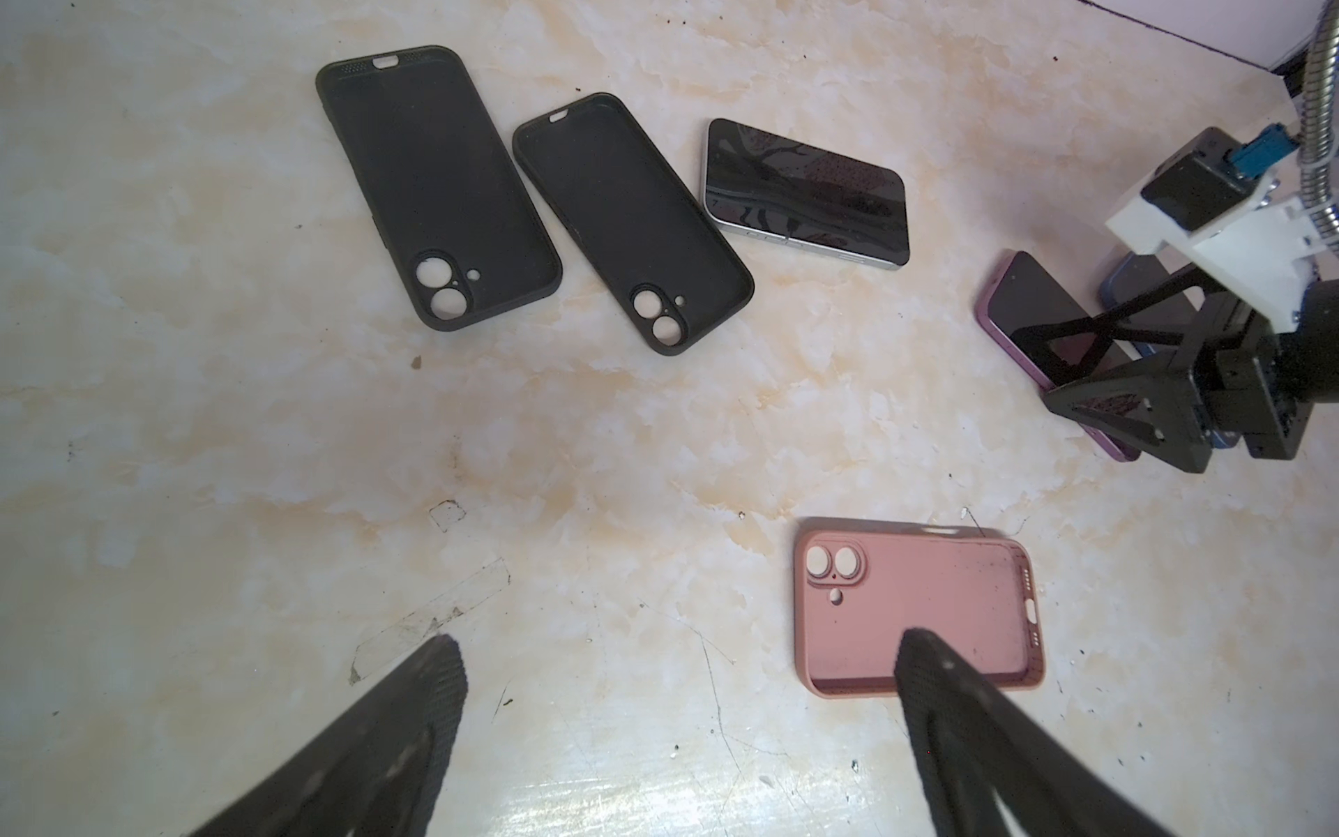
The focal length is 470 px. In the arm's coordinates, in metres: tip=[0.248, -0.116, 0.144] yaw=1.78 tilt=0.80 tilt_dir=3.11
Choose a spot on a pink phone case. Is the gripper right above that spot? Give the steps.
Pink phone case: pixel (950, 585)
Going straight down, the gripper lands at: (605, 605)
Offset right in the image ~ 0.194 m
Offset up in the image ~ 0.005 m
Image right, in the arm's axes = (cos(yaw), sin(yaw)) = (cos(1.78), sin(1.78)) = (-0.208, 0.978)
Image up, in the arm's axes = (-sin(yaw), cos(yaw)) = (-0.978, -0.208)
Move = offset right * image right + offset up * image up = 0.194 * (-0.208, 0.978) + 0.005 * (-0.978, -0.208) = (-0.045, 0.189) m
Target = tip + move = (0.248, -0.116) + (-0.045, 0.189) = (0.203, 0.073) m
Length of the move = sqrt((-0.045)**2 + 0.189**2) = 0.194 m
Lined up (within 0.02 m)? 0.194 >= 0.02, so no
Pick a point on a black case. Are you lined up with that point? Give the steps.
Black case: pixel (443, 190)
Going straight down, the gripper lands at: (605, 605)
Offset right in the image ~ -0.093 m
Offset up in the image ~ 0.193 m
Image right, in the arm's axes = (cos(yaw), sin(yaw)) = (cos(1.78), sin(1.78)) = (-0.208, 0.978)
Image up, in the arm's axes = (-sin(yaw), cos(yaw)) = (-0.978, -0.208)
Move = offset right * image right + offset up * image up = -0.093 * (-0.208, 0.978) + 0.193 * (-0.978, -0.208) = (-0.169, -0.131) m
Target = tip + move = (0.248, -0.116) + (-0.169, -0.131) = (0.079, -0.247) m
Length of the move = sqrt((-0.169)**2 + (-0.131)**2) = 0.214 m
Lined up (within 0.02 m)? 0.214 >= 0.02, so no
